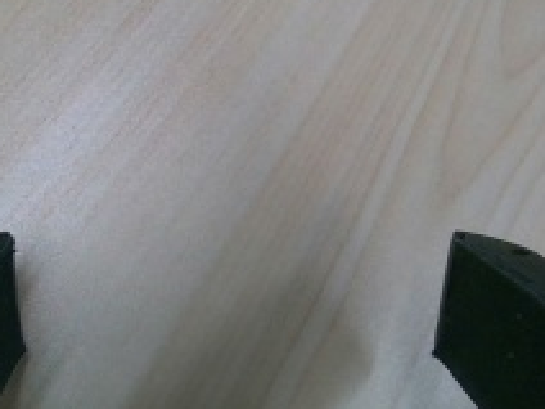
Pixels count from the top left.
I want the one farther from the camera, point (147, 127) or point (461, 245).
Point (147, 127)
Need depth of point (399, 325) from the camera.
12.3 centimeters
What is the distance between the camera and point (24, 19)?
11.5 centimeters
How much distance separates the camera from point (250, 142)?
12.3 centimeters
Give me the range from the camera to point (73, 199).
10.6 centimeters
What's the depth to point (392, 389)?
11.8 centimeters
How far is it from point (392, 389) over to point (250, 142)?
5.9 centimeters
